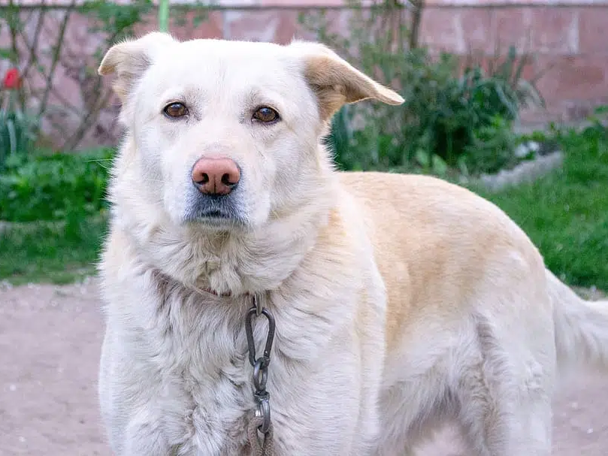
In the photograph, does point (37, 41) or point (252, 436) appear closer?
point (252, 436)

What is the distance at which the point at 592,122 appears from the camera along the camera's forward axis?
9649mm

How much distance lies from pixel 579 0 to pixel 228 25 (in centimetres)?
387

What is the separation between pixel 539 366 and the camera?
3.25 metres

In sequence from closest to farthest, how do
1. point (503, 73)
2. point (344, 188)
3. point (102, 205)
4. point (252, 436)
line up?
point (252, 436)
point (344, 188)
point (102, 205)
point (503, 73)

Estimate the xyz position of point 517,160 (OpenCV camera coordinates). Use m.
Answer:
(1.97, -0.62, 8.33)

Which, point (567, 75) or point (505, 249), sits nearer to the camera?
point (505, 249)

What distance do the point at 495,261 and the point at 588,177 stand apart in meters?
5.23

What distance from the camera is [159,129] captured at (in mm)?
2586

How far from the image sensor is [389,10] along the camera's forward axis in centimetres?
879

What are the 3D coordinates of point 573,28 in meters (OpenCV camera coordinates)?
(2.95, -2.19, 9.89)

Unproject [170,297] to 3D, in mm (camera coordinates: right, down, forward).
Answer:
(-387, 203, 2638)

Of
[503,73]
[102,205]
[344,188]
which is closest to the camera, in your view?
[344,188]

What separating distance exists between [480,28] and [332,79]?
7380 millimetres

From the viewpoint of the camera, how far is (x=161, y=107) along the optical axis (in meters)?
2.59

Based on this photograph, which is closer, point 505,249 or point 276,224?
point 276,224

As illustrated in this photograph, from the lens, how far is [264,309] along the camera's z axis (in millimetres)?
2593

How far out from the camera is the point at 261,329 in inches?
101

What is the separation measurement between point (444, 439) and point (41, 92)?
6.27 m

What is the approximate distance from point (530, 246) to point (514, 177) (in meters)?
4.67

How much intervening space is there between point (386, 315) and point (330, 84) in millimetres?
770

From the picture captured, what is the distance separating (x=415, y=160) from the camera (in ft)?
26.3

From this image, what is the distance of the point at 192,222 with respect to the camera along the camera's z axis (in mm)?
2451
